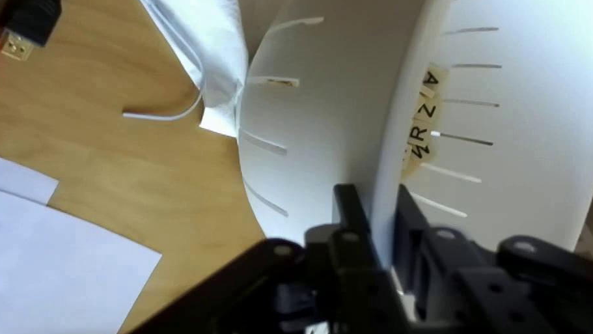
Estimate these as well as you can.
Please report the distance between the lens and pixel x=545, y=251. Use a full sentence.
The estimated depth of pixel x=545, y=251 from the camera is 4.8 in.
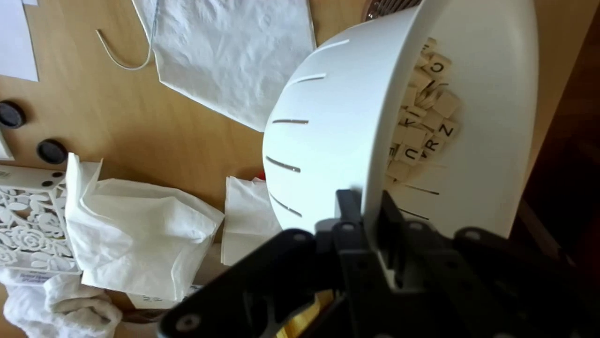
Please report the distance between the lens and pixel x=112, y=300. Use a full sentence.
The estimated depth of pixel x=112, y=300 from the camera is 21.4 in.
